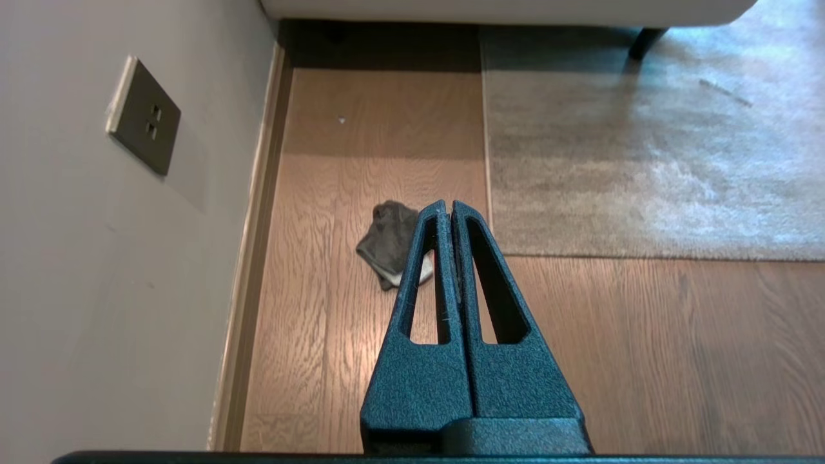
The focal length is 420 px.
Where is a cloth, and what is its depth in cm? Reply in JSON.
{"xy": [382, 249], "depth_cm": 72.0}
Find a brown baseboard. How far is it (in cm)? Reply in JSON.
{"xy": [230, 398], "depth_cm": 62.0}
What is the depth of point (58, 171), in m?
0.317
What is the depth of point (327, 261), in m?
0.749
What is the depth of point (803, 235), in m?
0.769
